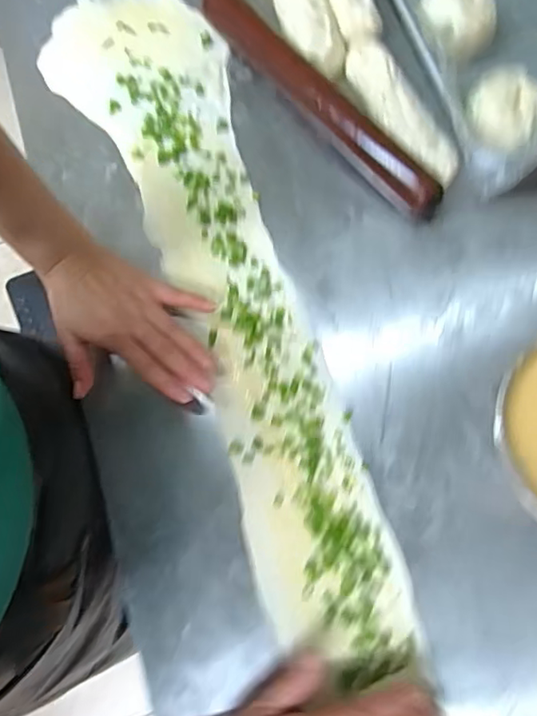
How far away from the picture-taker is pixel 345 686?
0.426m

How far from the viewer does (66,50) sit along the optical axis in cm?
60.6

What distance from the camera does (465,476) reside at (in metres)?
0.476

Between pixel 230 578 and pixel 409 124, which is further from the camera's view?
pixel 409 124

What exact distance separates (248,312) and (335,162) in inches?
6.62

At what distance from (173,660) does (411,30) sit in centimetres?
59.8

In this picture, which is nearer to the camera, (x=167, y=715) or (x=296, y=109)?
(x=167, y=715)

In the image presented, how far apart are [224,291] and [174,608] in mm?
278

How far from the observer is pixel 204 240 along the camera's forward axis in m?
0.536

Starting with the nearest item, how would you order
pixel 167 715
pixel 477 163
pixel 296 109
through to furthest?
pixel 167 715 < pixel 477 163 < pixel 296 109

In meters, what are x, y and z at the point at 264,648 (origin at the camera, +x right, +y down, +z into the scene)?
(-0.003, 0.231, 0.443)

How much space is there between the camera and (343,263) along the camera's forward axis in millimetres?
529

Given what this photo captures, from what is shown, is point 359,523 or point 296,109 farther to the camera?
point 296,109

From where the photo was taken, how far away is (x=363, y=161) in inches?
20.72

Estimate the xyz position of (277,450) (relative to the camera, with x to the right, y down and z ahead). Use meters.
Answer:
(0.008, 0.080, 0.481)

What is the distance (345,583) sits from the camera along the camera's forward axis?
17.48 inches

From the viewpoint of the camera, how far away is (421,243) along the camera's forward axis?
52.3 centimetres

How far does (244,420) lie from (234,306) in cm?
10.6

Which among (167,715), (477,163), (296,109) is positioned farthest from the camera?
(296,109)

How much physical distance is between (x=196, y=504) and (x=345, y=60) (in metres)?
0.462

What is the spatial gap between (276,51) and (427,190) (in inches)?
8.27

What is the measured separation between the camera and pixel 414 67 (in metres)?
0.539

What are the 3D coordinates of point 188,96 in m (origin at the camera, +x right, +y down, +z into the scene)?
(-0.082, -0.269, 0.578)
